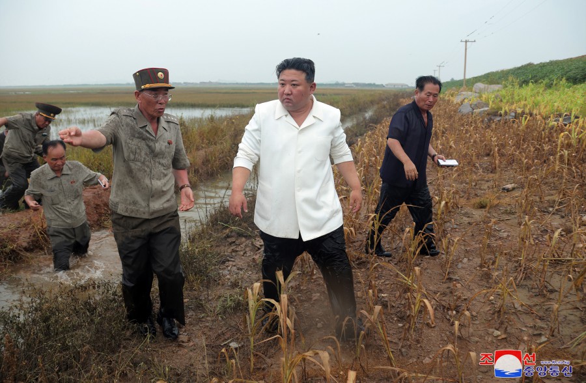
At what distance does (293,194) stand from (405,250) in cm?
185

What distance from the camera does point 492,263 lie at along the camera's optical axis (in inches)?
151

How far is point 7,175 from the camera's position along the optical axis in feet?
23.7

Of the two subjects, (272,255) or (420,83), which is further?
(420,83)

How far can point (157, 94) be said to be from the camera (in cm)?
279

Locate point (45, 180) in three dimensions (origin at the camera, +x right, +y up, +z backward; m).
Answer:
(-2.54, 0.12, -4.27)

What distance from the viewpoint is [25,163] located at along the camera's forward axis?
6125 millimetres

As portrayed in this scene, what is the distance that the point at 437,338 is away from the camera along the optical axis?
9.52ft

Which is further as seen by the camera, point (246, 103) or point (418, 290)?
point (246, 103)

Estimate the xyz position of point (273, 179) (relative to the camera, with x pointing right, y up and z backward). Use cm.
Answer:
(-12, 8, -269)

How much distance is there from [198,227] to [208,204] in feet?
5.10

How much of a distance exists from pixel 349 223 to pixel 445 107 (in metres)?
13.7

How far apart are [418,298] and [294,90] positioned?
5.13ft

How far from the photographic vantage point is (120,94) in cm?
5759

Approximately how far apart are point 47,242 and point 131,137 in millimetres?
3443

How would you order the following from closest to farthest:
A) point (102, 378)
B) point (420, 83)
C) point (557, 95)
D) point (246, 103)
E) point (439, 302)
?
point (102, 378) → point (439, 302) → point (420, 83) → point (557, 95) → point (246, 103)

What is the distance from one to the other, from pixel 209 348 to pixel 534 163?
5.56 meters

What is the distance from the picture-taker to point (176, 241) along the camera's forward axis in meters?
2.99

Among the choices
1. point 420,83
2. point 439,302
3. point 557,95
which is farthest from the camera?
point 557,95

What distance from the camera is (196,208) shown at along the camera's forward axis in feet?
23.5

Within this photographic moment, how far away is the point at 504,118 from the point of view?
1023 cm

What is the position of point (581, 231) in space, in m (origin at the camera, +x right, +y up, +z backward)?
(2.29, -0.32, -3.31)

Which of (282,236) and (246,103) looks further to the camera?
(246,103)
